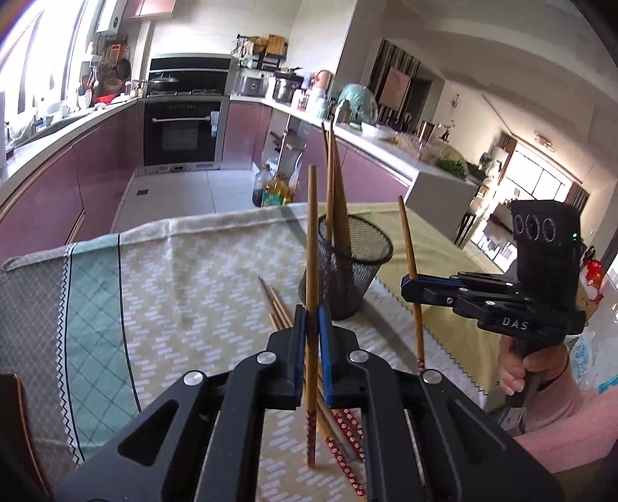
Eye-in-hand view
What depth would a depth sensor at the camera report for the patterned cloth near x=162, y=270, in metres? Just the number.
0.26
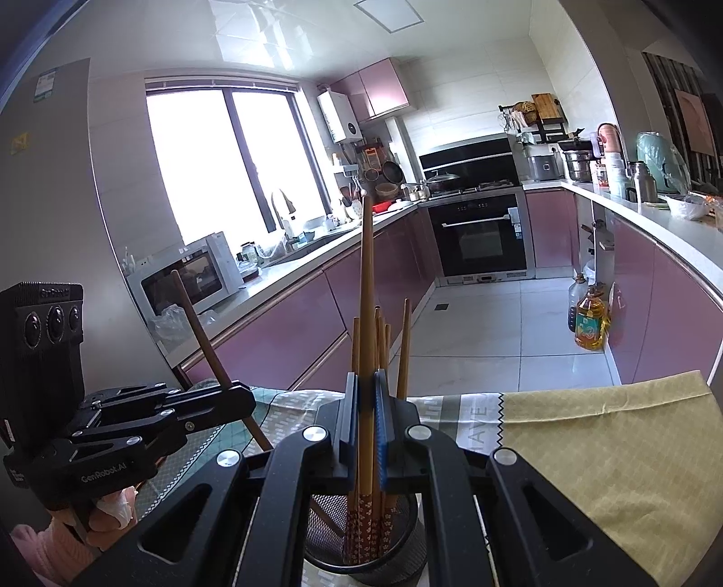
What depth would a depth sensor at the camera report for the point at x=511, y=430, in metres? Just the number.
0.25
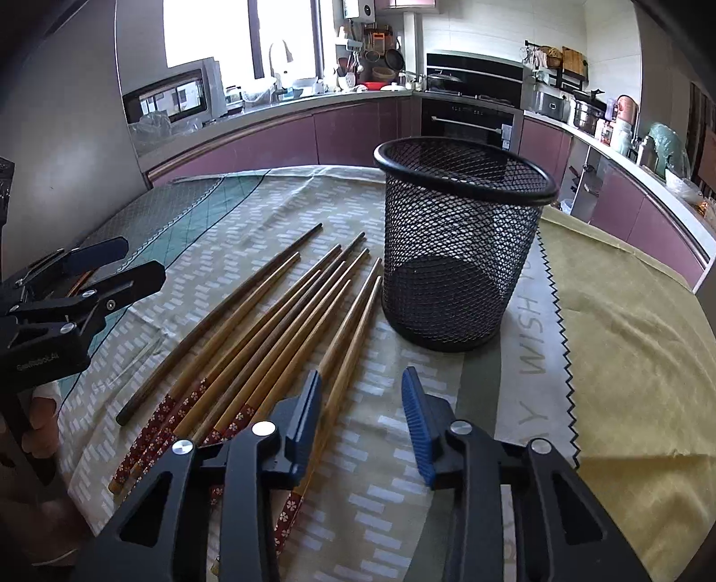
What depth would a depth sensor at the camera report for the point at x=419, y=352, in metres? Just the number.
0.15
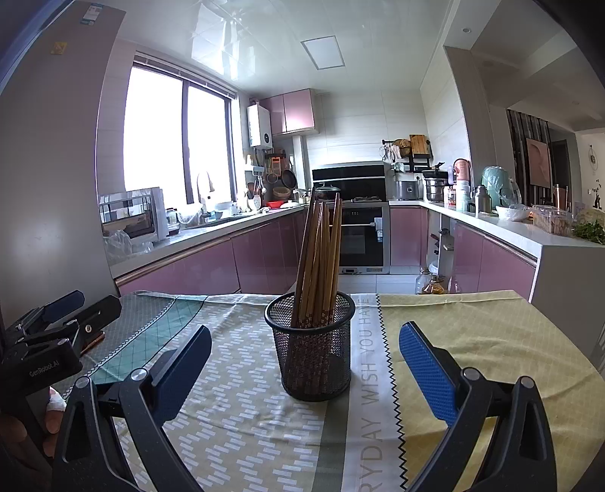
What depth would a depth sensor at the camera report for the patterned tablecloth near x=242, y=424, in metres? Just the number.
0.19
